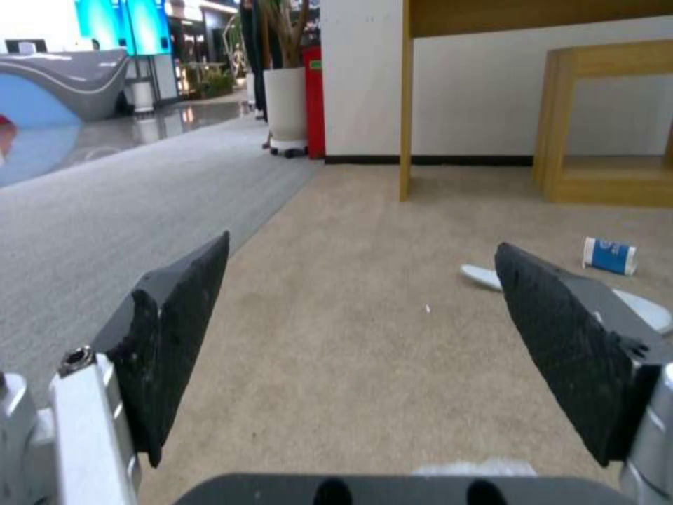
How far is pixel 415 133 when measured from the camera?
209.6 cm

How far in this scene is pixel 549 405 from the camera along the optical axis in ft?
2.051

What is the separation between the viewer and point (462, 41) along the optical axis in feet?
6.305

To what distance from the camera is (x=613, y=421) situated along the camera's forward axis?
7.9 centimetres

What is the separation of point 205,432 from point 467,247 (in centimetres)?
92.4

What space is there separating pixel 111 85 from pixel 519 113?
6.465m

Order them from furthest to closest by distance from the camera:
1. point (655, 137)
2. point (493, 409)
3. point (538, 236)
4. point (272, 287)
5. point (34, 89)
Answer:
point (34, 89), point (655, 137), point (538, 236), point (272, 287), point (493, 409)

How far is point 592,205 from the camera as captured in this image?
1413mm

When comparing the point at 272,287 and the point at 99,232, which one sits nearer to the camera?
the point at 272,287

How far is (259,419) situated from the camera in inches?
25.25

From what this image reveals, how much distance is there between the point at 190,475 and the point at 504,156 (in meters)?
2.016

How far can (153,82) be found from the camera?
239.71 inches

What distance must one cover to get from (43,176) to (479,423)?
3119 millimetres

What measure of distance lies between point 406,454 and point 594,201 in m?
1.345

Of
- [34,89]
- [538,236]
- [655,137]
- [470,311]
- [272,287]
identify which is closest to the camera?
[470,311]

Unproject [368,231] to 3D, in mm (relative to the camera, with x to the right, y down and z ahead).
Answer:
(118, -67, 1334)

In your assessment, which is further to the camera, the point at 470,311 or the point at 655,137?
the point at 655,137

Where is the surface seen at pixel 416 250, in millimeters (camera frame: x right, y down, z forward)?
(268, -8, 1176)

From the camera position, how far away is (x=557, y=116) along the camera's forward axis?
1.455 meters

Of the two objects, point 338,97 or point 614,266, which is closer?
point 614,266

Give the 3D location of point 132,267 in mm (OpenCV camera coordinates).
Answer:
(-729, 36, 1192)

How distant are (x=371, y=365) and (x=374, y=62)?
1.667 m

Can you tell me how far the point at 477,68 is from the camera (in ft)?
6.347
